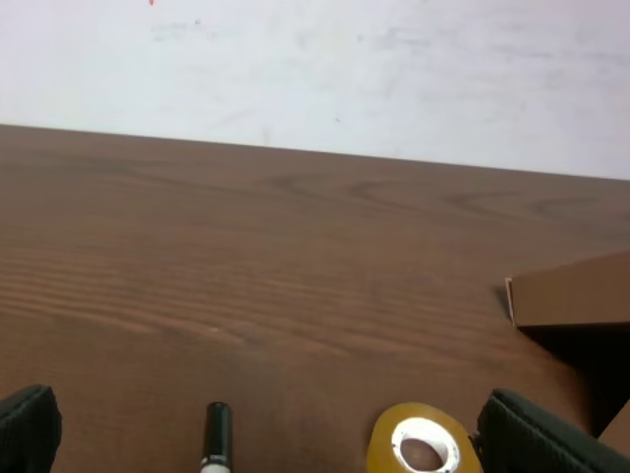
Operator: Give the along-axis distance from the fingertip plane to the tape roll at (411,420). Report lengths in inches.
Robot: Close to 4.5 in.
Operator: Align with the box at (616,316): left or right?
Robot: Should be right.
Operator: How much up-down offset separates the black marker at (216,434) from the TCP's approach line in the tool frame? Report lengths in inches.
Robot: A correction of 4.9 in down.
